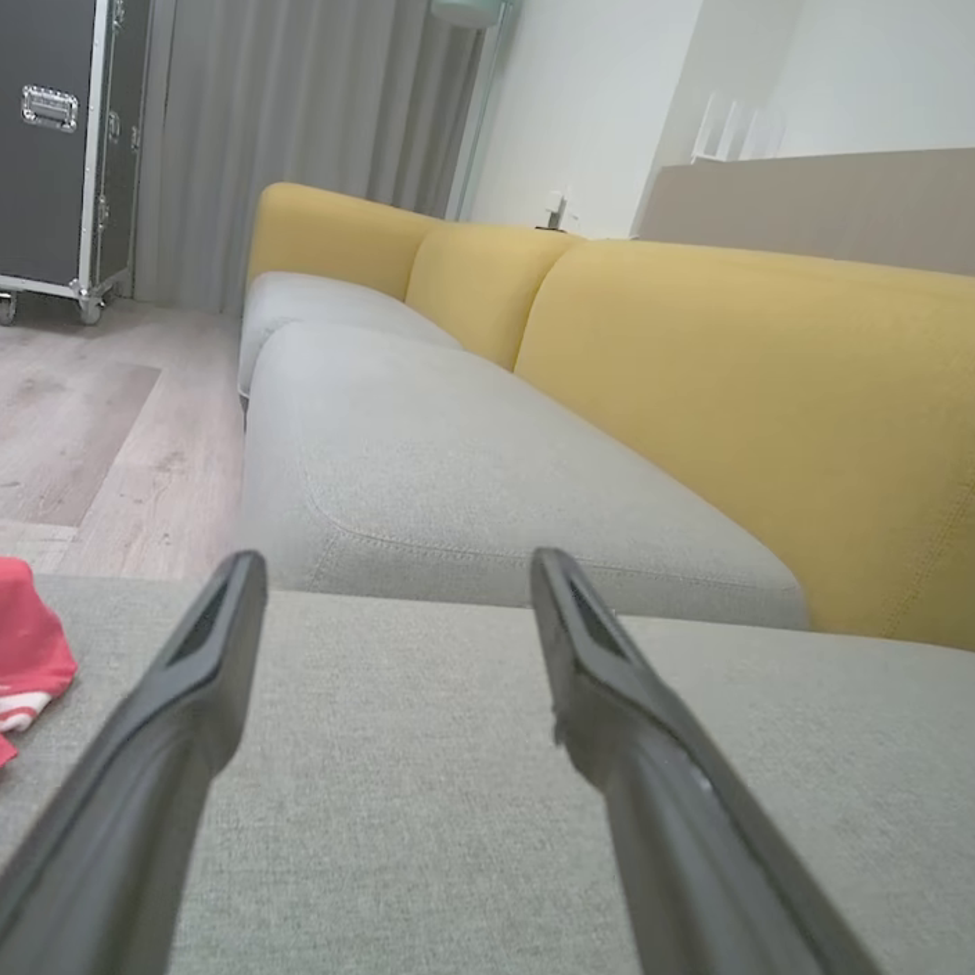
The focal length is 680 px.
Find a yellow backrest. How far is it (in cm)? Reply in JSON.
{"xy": [925, 423], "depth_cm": 66.9}
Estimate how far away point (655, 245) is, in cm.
127.0
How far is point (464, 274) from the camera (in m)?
2.008
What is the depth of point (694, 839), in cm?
6.3
